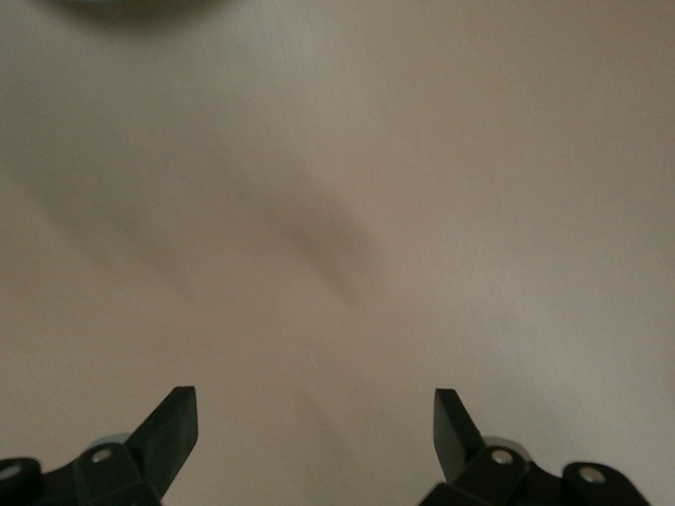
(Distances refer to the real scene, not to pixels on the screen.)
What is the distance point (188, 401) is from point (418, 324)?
13.9 cm

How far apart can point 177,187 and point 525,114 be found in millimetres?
196

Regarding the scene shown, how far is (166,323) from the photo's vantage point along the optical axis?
0.808 feet

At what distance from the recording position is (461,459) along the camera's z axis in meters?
0.116

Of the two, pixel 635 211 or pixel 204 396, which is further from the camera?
pixel 204 396

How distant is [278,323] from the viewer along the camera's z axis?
0.798 feet

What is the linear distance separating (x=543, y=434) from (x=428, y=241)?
14.0 cm

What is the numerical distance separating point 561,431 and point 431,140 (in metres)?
0.192

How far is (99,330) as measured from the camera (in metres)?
0.249

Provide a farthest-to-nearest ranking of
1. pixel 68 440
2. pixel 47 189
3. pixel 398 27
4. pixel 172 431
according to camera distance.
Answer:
pixel 68 440 > pixel 47 189 > pixel 398 27 > pixel 172 431

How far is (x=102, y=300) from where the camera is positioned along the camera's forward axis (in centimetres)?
24.5

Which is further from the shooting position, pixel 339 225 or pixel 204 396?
pixel 204 396

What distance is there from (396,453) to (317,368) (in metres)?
0.074

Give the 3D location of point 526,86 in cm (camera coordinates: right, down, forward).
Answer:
(9.9, -9.1, 21.6)

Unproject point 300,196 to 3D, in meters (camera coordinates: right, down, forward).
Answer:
(-0.023, -0.034, 0.231)

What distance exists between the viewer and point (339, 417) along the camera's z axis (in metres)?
0.252

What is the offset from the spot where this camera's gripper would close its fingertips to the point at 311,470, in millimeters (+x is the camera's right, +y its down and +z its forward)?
(-8, 74, 95)

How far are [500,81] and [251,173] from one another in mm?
143

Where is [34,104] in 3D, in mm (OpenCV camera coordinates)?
(-173, -86, 228)

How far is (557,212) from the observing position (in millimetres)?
226

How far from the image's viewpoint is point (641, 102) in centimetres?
21.5

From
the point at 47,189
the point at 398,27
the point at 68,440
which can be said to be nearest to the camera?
the point at 398,27

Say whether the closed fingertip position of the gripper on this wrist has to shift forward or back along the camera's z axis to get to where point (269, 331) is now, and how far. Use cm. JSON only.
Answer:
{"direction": "forward", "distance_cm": 8.0}

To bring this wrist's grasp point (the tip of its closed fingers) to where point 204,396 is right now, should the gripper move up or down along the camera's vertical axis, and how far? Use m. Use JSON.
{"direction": "down", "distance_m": 0.025}

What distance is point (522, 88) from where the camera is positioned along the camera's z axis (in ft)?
0.709

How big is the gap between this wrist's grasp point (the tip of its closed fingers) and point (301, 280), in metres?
0.090

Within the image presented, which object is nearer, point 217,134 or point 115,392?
point 217,134
